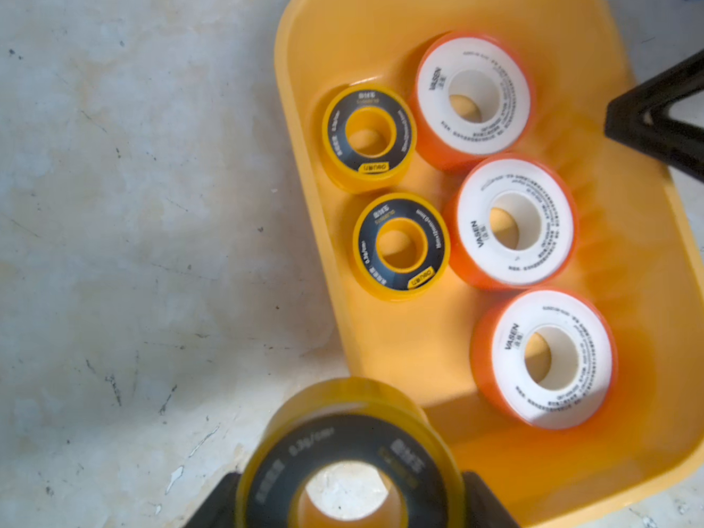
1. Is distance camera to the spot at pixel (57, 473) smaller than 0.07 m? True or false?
False.
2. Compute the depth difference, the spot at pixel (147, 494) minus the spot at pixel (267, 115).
About -0.04 m.
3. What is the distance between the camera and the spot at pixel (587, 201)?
About 0.20 m.
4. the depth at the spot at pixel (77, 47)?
About 0.23 m.
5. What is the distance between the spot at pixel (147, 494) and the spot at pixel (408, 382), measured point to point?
About 0.15 m.
